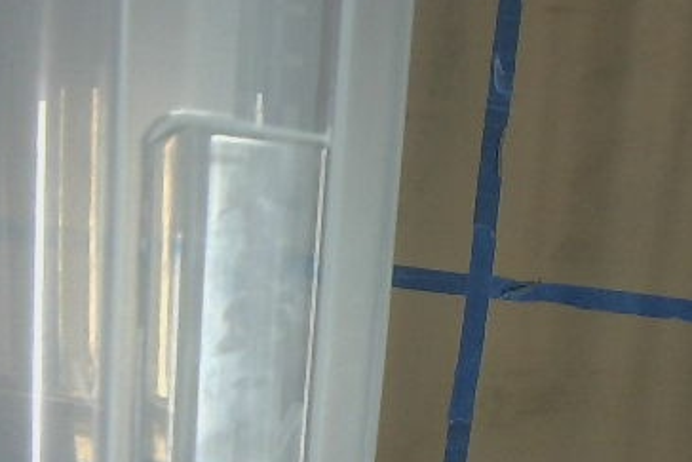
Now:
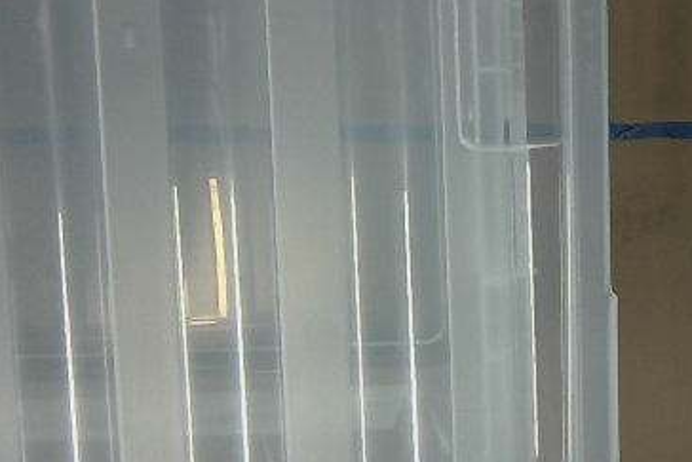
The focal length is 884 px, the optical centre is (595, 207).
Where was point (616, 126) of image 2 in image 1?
[500, 281]
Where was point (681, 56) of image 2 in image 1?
[599, 202]
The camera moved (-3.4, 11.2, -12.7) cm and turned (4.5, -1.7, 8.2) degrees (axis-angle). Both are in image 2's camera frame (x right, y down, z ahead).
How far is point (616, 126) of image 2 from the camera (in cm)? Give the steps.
Match in image 1: (500, 281)
Lens distortion: small
Without the rotation = (500, 281) rotated by (-4.5, 1.7, -8.2) degrees = (542, 362)
Shift in y = 362 - 126 = 236 px
Pixels from centre = 362 - 207 = 155 px
Depth = (focal length * move down - pixels from centre * move ahead) / shift = (884 * 11.2 - 155 * (-12.7)) / 236 = (9900.8 - (-1968.5)) / 236 = 11869.3 / 236 = 50.3 cm
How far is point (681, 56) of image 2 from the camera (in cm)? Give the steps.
Match in image 1: (599, 202)
Lens distortion: small
Without the rotation = (599, 202) rotated by (-4.5, 1.7, -8.2) degrees = (629, 269)
Shift in y = 269 - 56 = 213 px
Pixels from centre = 269 - 207 = 62 px
Depth = (focal length * move down - pixels from centre * move ahead) / shift = (884 * 11.2 - 62 * (-12.7)) / 213 = (9900.8 - (-787.4)) / 213 = 10688.2 / 213 = 50.2 cm
